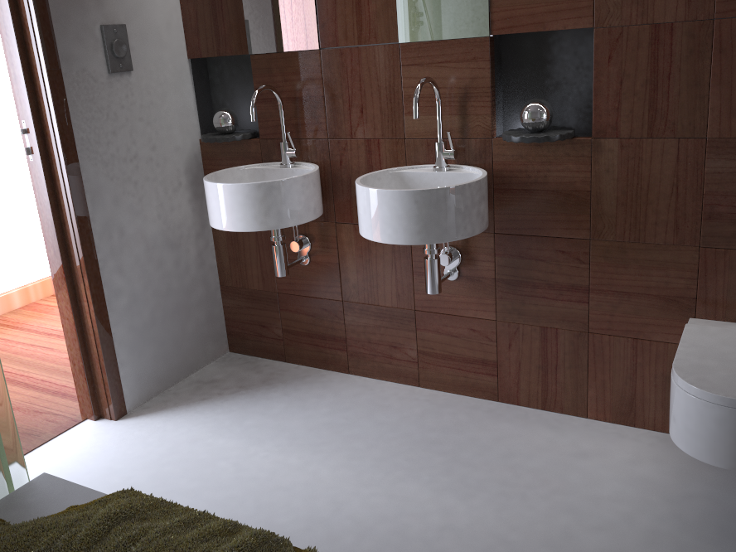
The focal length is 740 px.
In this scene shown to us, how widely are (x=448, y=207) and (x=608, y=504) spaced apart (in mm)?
950

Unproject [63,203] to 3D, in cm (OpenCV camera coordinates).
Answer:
(-105, -25, 251)

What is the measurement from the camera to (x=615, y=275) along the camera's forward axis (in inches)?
91.5

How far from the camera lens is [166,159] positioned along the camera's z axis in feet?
9.35

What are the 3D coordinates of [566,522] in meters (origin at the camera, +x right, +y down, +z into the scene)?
(0.54, 0.67, 2.02)

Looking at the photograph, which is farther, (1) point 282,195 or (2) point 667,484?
(1) point 282,195

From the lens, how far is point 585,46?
2.27 meters

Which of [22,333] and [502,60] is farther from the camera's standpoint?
[22,333]

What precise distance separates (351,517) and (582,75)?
1511mm

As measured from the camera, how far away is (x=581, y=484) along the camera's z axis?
2.18m

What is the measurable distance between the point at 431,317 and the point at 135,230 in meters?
1.15

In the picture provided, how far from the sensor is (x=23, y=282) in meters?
4.12

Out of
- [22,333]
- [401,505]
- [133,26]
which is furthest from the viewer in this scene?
[22,333]

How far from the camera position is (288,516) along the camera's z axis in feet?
6.98

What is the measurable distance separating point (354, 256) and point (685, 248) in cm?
116

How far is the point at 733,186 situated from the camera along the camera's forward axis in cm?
208

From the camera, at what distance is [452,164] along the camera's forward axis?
8.12 ft

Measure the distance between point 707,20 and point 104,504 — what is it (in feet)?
6.25

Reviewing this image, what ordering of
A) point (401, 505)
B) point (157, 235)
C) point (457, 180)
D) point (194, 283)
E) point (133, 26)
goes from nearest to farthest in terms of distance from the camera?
point (401, 505) → point (457, 180) → point (133, 26) → point (157, 235) → point (194, 283)

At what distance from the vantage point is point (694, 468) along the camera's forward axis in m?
2.21

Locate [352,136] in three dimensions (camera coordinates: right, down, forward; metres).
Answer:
(-0.06, -0.50, 2.64)

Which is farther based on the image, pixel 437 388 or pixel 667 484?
pixel 437 388

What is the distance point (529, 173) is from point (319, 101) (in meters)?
0.81
